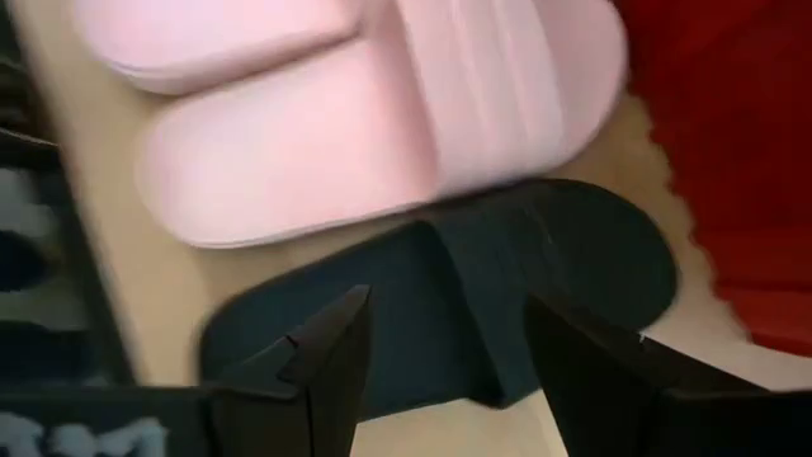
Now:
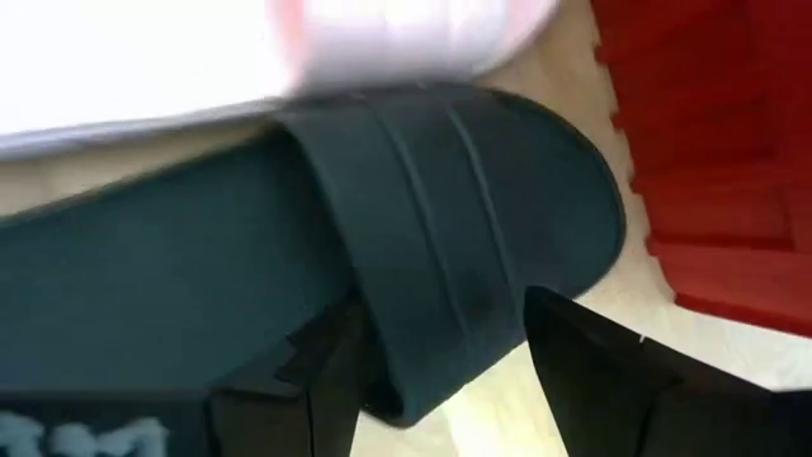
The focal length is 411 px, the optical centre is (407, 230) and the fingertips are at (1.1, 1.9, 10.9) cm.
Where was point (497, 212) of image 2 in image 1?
[566, 269]
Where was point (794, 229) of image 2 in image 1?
out of view
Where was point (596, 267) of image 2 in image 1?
[658, 307]
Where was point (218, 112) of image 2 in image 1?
[384, 211]
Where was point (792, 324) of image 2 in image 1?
out of view
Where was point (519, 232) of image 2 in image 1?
[585, 281]
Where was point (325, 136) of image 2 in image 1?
[454, 224]
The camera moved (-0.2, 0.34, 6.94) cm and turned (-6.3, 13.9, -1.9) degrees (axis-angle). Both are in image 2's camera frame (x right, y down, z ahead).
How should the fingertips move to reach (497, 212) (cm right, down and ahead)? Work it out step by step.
Match in image 1: (566, 269)
Lens distortion: small
With the camera's turn undone = (566, 269) rotated by (6.3, -13.9, 1.9) degrees = (458, 226)
Parallax in x = 458 - 497 = -39 px
Pixels from centre = 458 - 407 = 51 px
Depth = (focal length · move right - pixels from centre · move ahead) / parallax = (411 · (-0.2) - 51 · 6.94) / (-39) = (-82.2 - 353.94) / (-39) = -436.14 / (-39) = 11.2 cm
Right of the camera = (x - centre x) · depth / focal length = (497 - 407) · 11.2 / 411 = 2.5 cm
Down from the camera = (y - centre y) · depth / focal length = (212 - 230) · 11.2 / 411 = -0.5 cm
From the fingertips = (right, down, depth) - fingertips = (2.5, -0.5, 11.2) - (1.1, 1.9, 10.9) = (1.4, -2.4, 0.3) cm
Would the fingertips close on that exact spot? no
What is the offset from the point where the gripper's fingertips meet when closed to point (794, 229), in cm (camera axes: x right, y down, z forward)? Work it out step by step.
Match in image 1: out of view, so can't triangulate
Depth by eye ≈ 13.1 cm
Right of the camera ≈ 12.5 cm
Down from the camera ≈ -0.1 cm
From the fingertips = (right, down, depth) - fingertips = (12.5, -0.1, 13.1) - (1.1, 1.9, 10.9) = (11.4, -2.0, 2.2) cm
Would the fingertips close on that exact spot? no
